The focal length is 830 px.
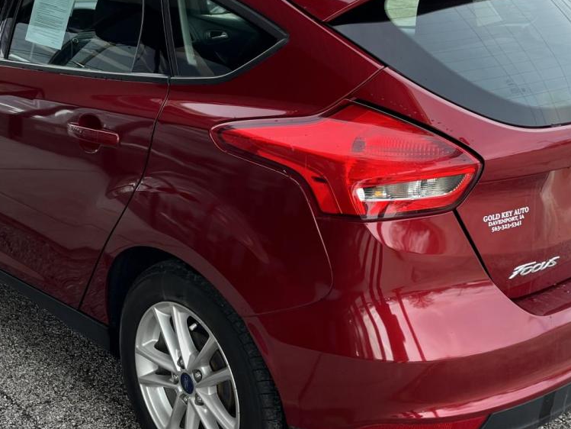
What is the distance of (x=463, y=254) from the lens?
2037mm

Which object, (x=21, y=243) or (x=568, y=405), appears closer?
(x=568, y=405)

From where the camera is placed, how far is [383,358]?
200cm

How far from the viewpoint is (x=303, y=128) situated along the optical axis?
2.04 m

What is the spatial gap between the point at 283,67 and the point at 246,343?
738mm

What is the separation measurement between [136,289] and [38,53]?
0.97 metres

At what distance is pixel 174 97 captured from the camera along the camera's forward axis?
2352mm

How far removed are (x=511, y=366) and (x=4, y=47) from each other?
214 centimetres

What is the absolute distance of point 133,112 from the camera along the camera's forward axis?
8.02 feet

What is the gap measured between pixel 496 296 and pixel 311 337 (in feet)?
1.58

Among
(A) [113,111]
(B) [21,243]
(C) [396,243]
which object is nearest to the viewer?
(C) [396,243]

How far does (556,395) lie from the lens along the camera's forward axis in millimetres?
2187

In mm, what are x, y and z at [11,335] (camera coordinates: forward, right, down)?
(3563, -1173, 515)

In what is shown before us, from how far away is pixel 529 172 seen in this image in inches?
82.2

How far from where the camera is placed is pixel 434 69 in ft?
6.88

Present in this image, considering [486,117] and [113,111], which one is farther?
[113,111]

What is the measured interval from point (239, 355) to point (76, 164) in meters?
0.88

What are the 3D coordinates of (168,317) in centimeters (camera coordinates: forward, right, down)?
(250, -35, 31)

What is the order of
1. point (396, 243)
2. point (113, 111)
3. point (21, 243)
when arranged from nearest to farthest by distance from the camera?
point (396, 243) → point (113, 111) → point (21, 243)

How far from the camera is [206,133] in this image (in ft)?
7.26

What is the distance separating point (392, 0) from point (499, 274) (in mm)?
764

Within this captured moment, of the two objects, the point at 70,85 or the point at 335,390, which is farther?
the point at 70,85

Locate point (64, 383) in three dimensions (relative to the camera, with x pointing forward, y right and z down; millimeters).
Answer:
(3223, -853, 651)
